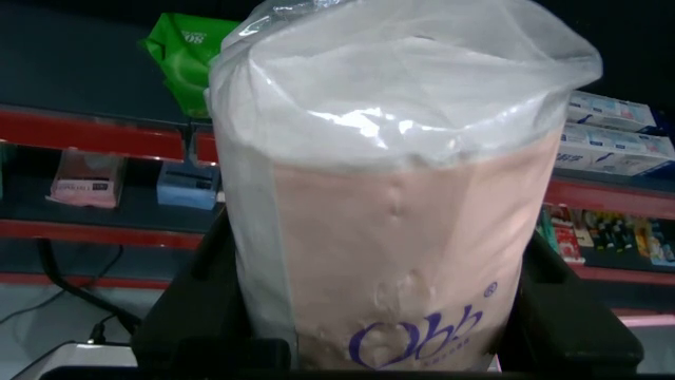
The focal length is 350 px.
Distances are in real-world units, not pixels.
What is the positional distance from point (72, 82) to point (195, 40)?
18.5cm

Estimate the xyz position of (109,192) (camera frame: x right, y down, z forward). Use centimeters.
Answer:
(-46.5, 0.6, 70.3)

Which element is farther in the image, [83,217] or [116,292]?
[116,292]

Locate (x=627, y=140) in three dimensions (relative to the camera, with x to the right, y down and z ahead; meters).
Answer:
(0.372, -0.062, 0.439)

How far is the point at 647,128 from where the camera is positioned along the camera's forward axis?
47.2 cm

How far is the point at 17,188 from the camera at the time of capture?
0.69 meters

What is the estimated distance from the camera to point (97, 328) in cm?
98.8

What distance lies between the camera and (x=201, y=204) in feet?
2.47

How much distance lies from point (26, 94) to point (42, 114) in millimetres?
26

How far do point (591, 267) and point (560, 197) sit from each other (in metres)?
0.58

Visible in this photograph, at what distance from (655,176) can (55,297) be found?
1448 millimetres

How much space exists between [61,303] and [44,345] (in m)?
0.12

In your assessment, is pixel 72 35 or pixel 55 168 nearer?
pixel 72 35

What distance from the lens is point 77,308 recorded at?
1.04 meters

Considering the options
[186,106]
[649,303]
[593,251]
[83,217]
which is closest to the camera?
[186,106]

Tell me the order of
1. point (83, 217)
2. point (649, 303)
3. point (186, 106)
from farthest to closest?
point (649, 303)
point (83, 217)
point (186, 106)

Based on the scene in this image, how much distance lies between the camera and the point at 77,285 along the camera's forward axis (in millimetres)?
1027

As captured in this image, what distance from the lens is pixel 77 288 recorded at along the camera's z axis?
102.7 centimetres

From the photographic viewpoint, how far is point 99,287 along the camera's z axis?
1.06 metres

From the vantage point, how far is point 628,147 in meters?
0.43

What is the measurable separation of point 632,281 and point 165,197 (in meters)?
1.22

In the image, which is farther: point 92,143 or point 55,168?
point 55,168

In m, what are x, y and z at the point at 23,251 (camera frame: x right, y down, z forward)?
(-0.901, 0.179, 0.990)
